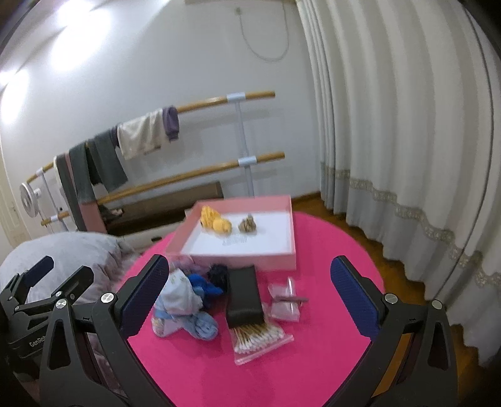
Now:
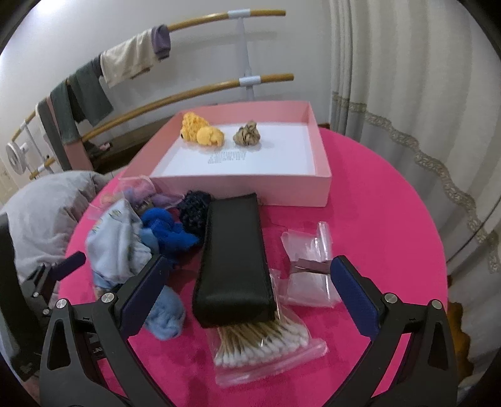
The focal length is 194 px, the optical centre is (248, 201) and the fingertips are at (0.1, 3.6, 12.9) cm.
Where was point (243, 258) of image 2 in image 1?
[248, 295]
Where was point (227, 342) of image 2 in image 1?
[241, 337]
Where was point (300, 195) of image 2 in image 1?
[280, 264]
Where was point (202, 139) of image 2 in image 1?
[216, 227]
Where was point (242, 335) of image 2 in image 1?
[248, 332]
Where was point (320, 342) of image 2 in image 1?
[289, 335]
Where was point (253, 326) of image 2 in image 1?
[253, 327]
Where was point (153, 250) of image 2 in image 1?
[201, 297]
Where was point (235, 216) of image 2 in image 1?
[243, 277]
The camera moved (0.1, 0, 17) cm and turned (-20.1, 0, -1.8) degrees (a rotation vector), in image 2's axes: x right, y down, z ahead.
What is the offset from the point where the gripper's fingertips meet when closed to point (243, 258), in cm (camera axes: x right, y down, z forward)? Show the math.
Same point in image 1: (248, 295)
Lens distortion: too large to triangulate
Estimated depth ≈ 14.2 cm
Right of the camera = (x - centre x) · depth / focal length = (243 - 248) · 14.2 / 194 = -0.4 cm
Down from the camera = (y - centre y) · depth / focal length = (258 - 201) · 14.2 / 194 = 4.2 cm
Offset = (right, down, depth) - fingertips = (-0.4, 4.2, 14.2) - (0.1, 3.6, 12.9) = (-0.5, 0.6, 1.3) cm
Between the fingers? maybe
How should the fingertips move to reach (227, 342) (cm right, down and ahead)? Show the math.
Same point in image 1: (241, 337)
Lens distortion: too large to triangulate
Estimated depth ≈ 11.7 cm
Right of the camera ≈ -1.6 cm
Down from the camera ≈ 10.6 cm
Offset = (right, down, depth) - fingertips = (-1.6, 10.6, 11.7) - (0.1, 3.6, 12.9) = (-1.7, 7.0, -1.2) cm
Between the fingers? no
